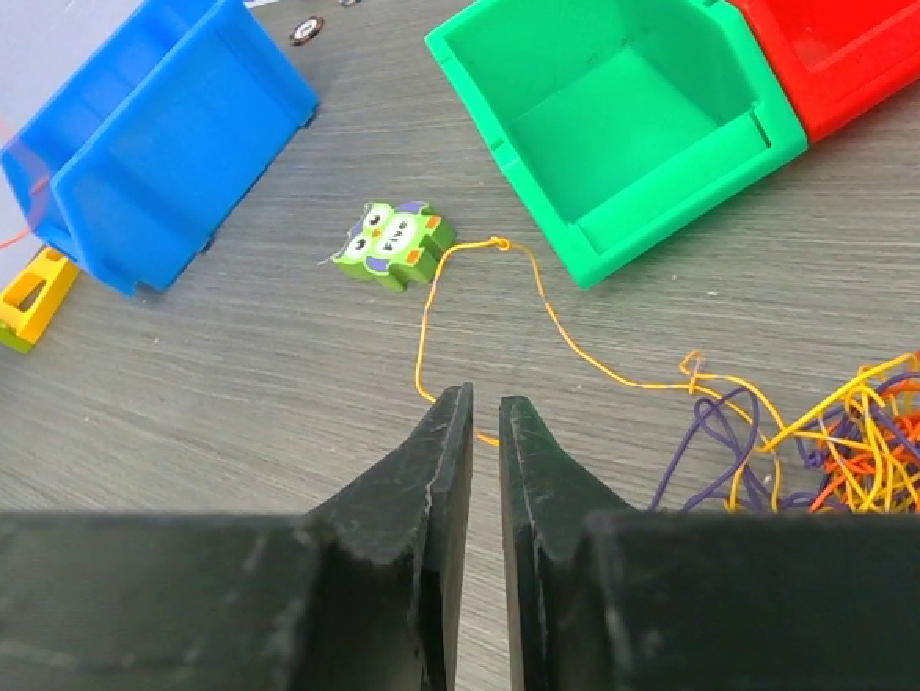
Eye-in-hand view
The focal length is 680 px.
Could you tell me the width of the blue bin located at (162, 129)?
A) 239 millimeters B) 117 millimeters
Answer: A) 239 millimeters
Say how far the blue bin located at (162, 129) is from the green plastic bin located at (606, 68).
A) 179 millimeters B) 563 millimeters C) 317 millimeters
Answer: C) 317 millimeters
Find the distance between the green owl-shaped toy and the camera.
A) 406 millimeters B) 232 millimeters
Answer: A) 406 millimeters
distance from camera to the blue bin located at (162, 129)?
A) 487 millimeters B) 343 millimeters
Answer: A) 487 millimeters
